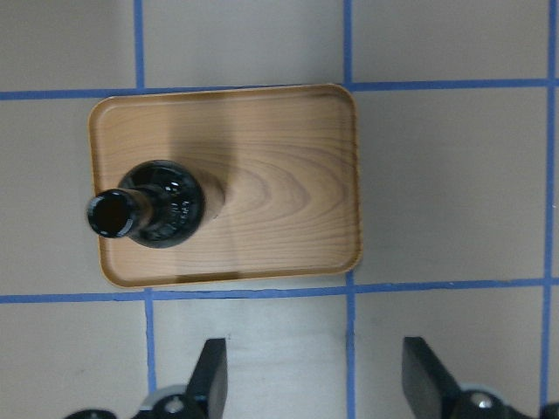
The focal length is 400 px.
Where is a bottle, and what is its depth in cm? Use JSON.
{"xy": [160, 204], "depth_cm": 28.2}
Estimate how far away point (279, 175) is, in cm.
47.9
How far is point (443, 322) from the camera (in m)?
0.498
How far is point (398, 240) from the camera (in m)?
0.490
